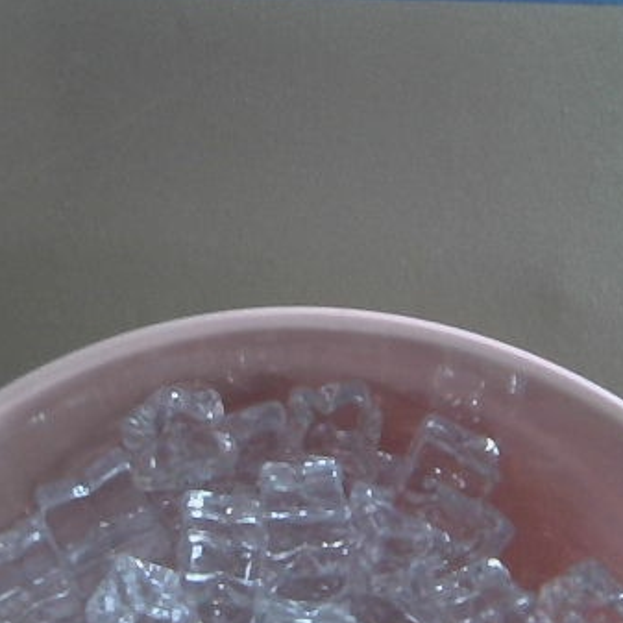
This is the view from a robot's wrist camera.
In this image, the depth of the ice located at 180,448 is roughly 19.8 centimetres.
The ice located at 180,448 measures 2.2 centimetres across.
